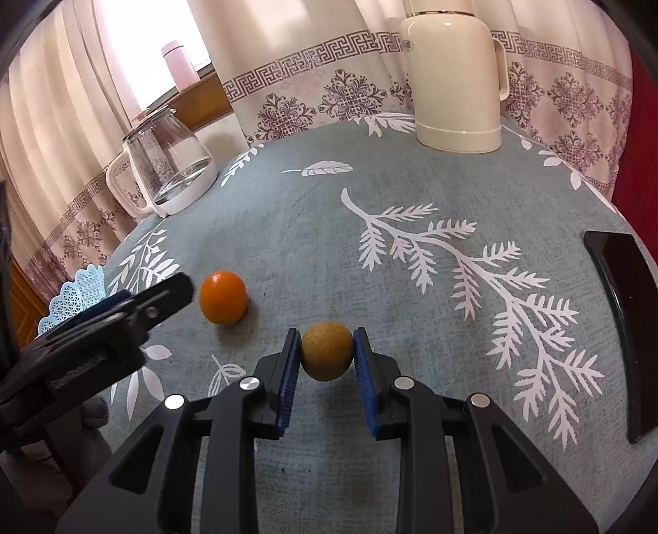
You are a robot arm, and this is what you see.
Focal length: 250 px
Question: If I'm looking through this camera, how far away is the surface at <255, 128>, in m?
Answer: ~0.466 m.

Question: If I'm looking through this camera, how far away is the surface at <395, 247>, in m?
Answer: ~0.178 m.

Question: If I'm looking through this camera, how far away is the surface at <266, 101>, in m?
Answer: ~0.440 m.

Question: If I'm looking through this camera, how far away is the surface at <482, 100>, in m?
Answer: ~0.203 m.

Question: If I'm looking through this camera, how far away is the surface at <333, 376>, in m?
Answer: ~0.112 m.

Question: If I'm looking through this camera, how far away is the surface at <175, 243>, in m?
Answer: ~0.300 m.

